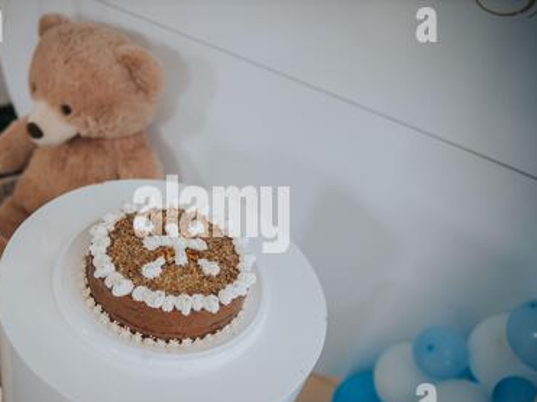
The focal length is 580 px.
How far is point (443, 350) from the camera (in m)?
1.180
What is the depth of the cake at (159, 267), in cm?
95.4
